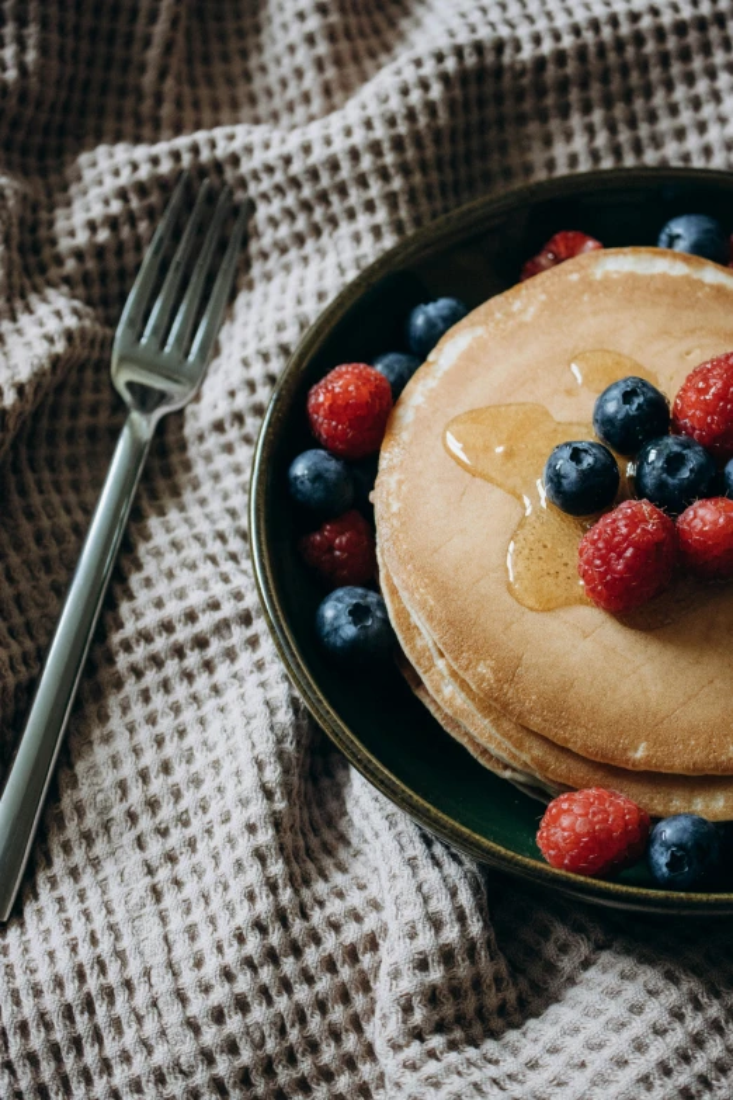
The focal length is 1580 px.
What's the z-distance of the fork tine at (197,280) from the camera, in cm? 39.3 cm
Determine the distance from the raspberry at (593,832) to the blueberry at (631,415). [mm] 87 mm
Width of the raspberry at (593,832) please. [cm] 1.8 cm
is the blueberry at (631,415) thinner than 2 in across Yes
